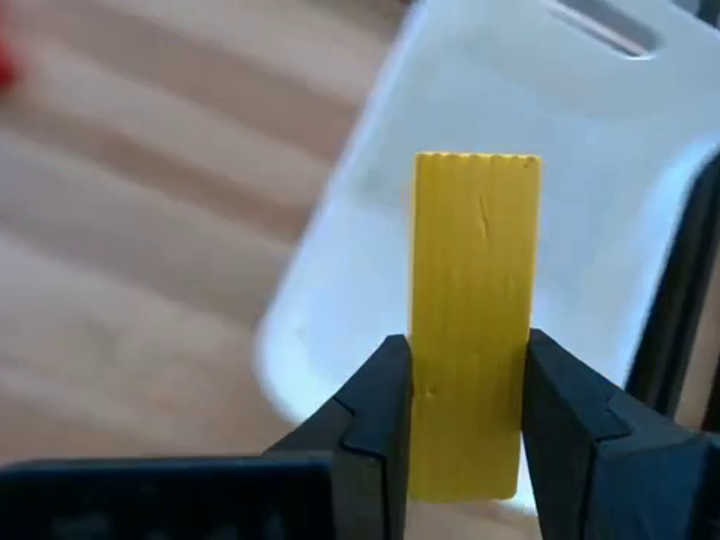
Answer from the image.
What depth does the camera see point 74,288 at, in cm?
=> Point 74,288 sits about 23 centimetres away.
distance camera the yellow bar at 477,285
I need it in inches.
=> Estimated at 4 inches.
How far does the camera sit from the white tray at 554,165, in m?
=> About 0.26 metres from the camera.
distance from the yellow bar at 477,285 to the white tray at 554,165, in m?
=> About 0.20 metres.
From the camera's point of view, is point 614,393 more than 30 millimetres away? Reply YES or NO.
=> YES
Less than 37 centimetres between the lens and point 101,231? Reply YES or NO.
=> YES
